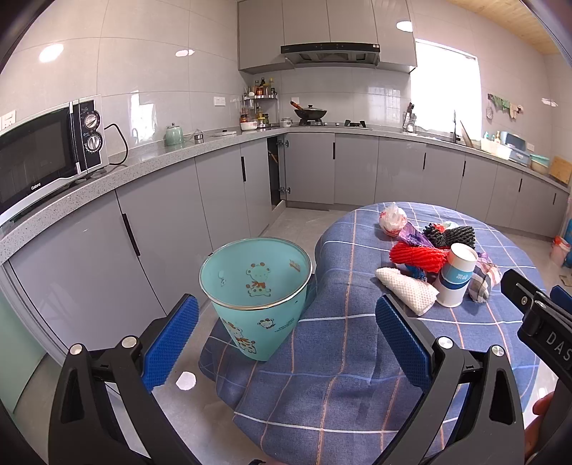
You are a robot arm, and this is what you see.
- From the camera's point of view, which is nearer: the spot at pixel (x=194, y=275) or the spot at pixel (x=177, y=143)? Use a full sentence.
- Of the spot at pixel (x=194, y=275) and the spot at pixel (x=177, y=143), nearest the camera position is the spot at pixel (x=194, y=275).
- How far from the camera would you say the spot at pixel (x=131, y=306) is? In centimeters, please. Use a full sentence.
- Relative to the camera, the spot at pixel (x=131, y=306) sits at a depth of 57.4 centimeters.
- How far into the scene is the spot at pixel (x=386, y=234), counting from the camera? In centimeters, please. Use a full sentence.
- The scene depth at the spot at pixel (x=386, y=234) is 47.3 centimeters.
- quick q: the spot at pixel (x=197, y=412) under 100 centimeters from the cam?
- yep
